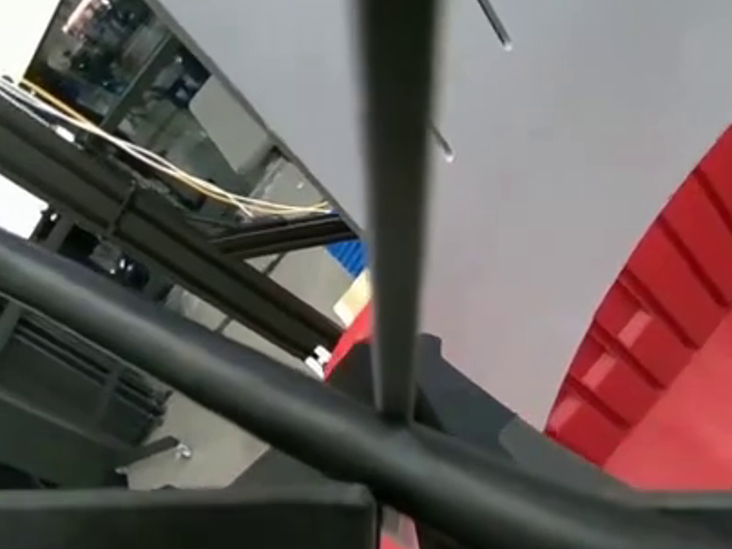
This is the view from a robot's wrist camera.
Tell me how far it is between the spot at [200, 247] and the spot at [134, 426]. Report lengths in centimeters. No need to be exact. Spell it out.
Two hundred thirty centimetres

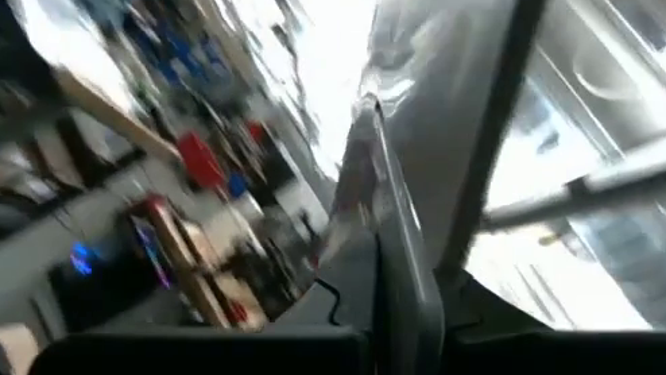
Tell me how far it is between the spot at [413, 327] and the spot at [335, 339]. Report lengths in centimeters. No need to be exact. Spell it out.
Three centimetres

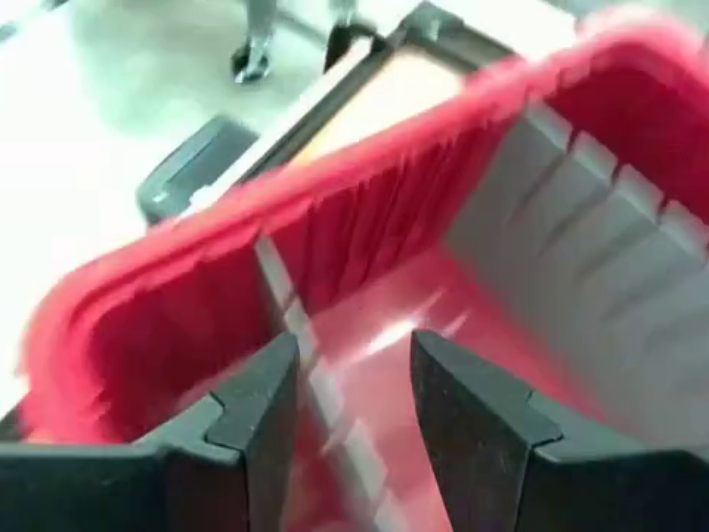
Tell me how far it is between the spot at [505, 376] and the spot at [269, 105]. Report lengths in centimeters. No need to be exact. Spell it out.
One hundred fifty-eight centimetres

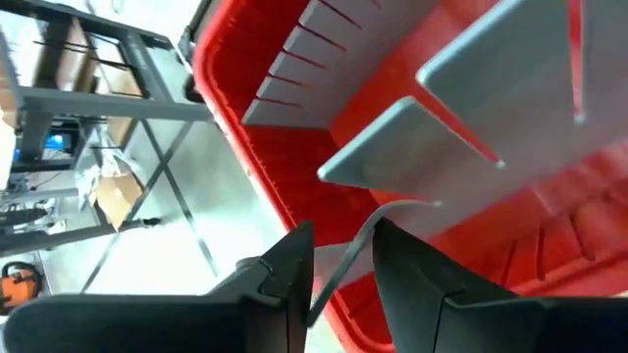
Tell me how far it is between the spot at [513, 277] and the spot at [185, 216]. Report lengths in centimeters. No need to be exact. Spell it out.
Two hundred twenty-six centimetres

